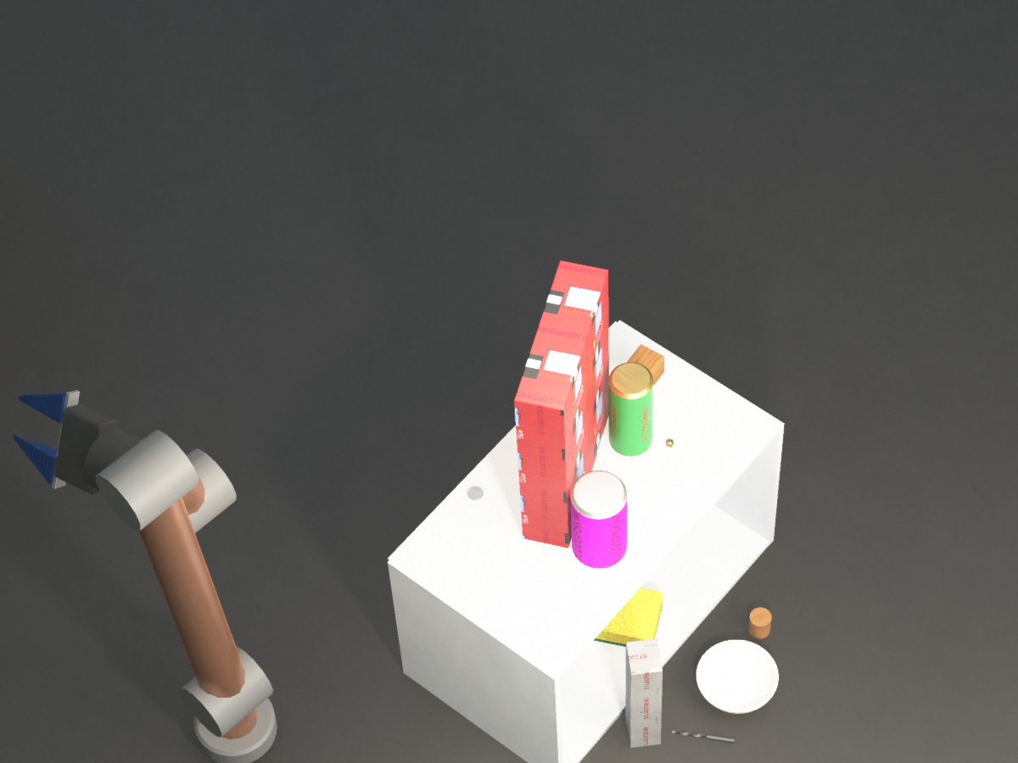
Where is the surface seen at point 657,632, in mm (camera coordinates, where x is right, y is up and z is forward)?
(190, -323, 3384)

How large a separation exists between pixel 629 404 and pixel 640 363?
144mm

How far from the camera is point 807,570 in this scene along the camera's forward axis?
11.282 feet

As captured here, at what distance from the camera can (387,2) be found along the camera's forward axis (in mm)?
4030

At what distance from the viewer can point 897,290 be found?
368.9 cm

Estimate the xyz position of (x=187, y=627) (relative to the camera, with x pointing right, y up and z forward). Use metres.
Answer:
(-0.377, -0.289, 3.091)

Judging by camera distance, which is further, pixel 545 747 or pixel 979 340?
pixel 979 340

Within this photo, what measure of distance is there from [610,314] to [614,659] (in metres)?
0.55

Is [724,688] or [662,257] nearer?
[724,688]

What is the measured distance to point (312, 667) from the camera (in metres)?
3.38

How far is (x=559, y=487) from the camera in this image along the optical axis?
119.55 inches

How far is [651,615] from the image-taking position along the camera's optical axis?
3.36 m

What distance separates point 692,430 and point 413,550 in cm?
37.8

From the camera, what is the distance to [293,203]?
381.5 cm

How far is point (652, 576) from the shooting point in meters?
3.43

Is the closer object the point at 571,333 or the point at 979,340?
the point at 571,333

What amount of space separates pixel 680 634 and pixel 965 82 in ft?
3.38
